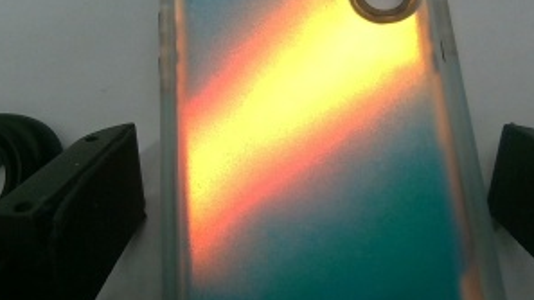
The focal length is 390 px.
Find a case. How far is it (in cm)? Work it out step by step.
Position in the image: (317, 155)
Endpoints: (163, 137), (472, 135)
Span in pixels = sqrt((472 - 163)**2 + (137 - 135)**2) = 309 px
True span ~ 8.1 cm
Distance from the camera = focal length * true span / span in pixels = 390 * 8.1 / 309 = 10.2 cm
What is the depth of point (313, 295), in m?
0.09
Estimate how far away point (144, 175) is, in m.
0.10
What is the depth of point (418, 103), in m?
0.10
